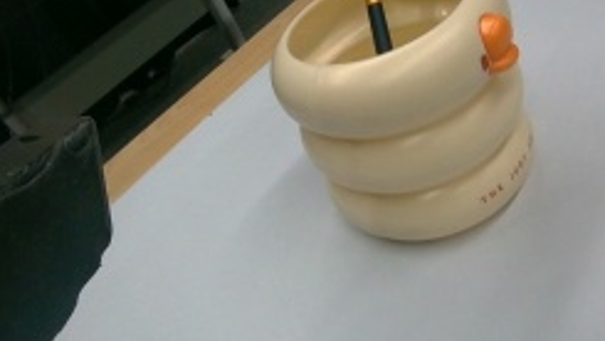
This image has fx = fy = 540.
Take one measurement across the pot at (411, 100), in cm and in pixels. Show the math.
True size ≈ 9.2 cm
Edge pixels: (301, 124), (521, 81)
Size in the image = √((521 − 301)² + (124 − 81)²) = 224 px
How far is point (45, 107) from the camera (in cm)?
157.3
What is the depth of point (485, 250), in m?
0.237
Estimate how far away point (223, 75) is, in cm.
51.4
